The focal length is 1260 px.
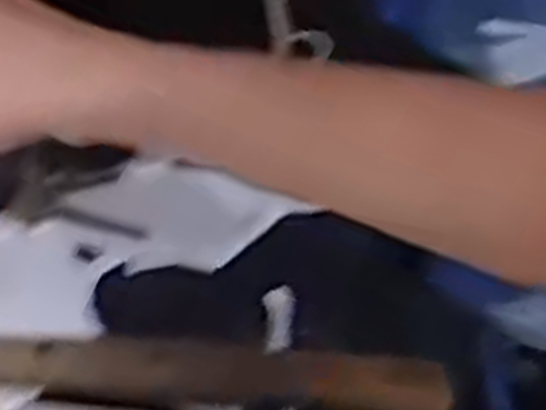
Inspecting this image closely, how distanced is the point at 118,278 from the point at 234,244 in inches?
2.03

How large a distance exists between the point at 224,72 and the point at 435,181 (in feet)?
0.26

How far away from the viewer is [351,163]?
43.6 cm

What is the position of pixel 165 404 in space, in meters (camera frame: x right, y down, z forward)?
(-0.040, 0.074, 0.466)

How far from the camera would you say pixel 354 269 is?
54.3 centimetres

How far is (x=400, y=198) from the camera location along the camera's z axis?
0.44 meters

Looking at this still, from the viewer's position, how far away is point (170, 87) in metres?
0.43

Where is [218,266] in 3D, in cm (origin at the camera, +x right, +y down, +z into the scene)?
(-2.3, 2.6, 53.5)

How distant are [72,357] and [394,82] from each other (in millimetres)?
153

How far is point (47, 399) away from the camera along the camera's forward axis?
46.0 cm

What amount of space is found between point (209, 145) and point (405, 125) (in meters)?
0.07

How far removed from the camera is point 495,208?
428 millimetres

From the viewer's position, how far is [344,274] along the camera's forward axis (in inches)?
21.35

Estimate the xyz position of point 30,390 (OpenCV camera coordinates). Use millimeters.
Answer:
(-90, 69, 459)

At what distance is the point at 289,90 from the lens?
43.2cm

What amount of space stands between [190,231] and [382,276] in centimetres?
8.5

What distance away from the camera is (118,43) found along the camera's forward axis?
437mm
